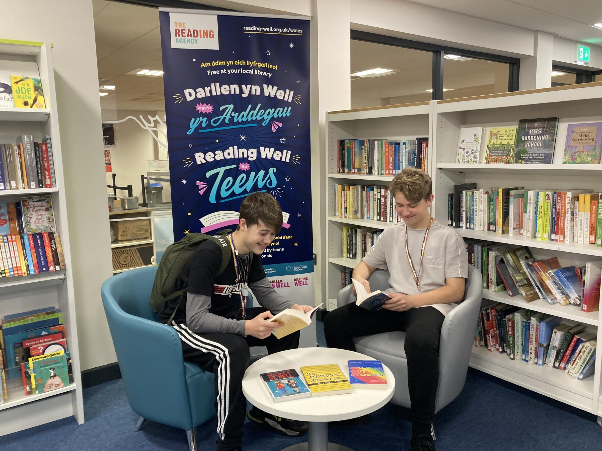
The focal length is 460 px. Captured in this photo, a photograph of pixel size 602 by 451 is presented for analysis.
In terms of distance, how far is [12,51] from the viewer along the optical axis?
229 cm

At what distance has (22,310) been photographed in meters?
2.55

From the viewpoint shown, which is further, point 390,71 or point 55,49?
point 390,71

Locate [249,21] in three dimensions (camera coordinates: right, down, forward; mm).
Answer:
(-331, -1315, 2932)

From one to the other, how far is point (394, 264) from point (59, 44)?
7.33ft

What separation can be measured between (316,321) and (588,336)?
6.49 ft

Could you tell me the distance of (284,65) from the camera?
10.1ft

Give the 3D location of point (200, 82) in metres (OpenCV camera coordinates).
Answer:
(-0.63, -0.90, 2.85)

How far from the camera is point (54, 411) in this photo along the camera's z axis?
247 cm

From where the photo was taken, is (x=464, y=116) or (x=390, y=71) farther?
(x=390, y=71)

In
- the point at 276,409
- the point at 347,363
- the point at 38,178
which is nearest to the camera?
the point at 276,409

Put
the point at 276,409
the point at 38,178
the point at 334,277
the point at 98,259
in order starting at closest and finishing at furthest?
the point at 276,409
the point at 38,178
the point at 98,259
the point at 334,277

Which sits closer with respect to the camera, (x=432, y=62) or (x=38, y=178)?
(x=38, y=178)

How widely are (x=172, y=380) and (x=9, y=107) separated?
1.50 m

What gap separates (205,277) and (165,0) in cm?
217

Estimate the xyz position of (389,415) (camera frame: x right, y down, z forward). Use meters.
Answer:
(0.48, 1.02, 2.45)

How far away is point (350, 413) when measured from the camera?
5.13 ft

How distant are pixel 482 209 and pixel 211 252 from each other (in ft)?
5.48

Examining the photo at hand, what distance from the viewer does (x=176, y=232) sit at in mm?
2869

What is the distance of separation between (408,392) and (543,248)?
115cm

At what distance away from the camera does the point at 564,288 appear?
2.45m

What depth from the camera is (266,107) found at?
3.05m

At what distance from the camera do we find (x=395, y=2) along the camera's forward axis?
13.8 feet
